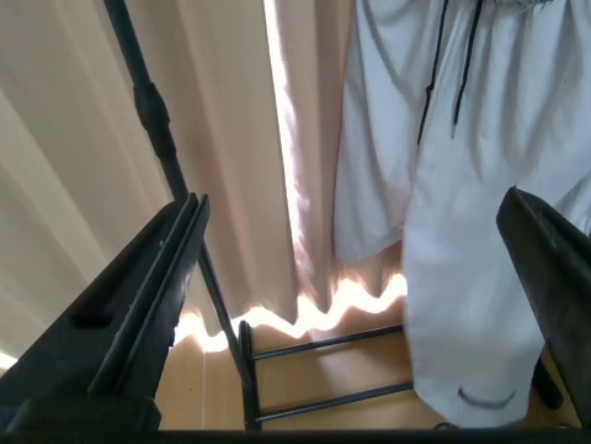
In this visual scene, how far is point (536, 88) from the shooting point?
0.389m

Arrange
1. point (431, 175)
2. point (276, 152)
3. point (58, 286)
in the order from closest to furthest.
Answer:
point (431, 175) → point (276, 152) → point (58, 286)

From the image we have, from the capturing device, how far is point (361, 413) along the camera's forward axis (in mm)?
927

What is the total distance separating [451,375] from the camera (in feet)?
2.591

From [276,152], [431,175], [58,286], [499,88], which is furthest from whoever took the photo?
[58,286]

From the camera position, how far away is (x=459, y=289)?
0.615m

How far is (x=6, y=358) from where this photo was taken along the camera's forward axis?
1.157 metres

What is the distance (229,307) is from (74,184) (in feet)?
1.672

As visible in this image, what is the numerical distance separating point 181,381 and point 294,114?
757 mm

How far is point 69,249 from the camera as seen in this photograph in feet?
2.845

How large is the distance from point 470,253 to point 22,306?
38.99 inches

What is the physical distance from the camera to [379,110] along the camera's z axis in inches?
21.80

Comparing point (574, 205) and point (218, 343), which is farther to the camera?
point (218, 343)

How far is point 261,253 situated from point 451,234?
47.4 cm

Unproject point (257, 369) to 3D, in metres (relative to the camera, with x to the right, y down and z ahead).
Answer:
(-0.097, 0.377, 1.028)

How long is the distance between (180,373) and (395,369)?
552 millimetres

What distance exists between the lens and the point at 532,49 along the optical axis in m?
0.368

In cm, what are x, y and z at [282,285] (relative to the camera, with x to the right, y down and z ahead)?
(-3.4, 15.7, 99.7)

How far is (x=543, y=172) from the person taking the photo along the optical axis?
1.408 ft

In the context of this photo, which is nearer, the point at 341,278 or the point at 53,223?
the point at 53,223

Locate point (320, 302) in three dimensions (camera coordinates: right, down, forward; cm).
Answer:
(6.5, 21.1, 104.7)

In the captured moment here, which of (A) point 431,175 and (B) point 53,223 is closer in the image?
(A) point 431,175

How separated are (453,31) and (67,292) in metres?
0.975
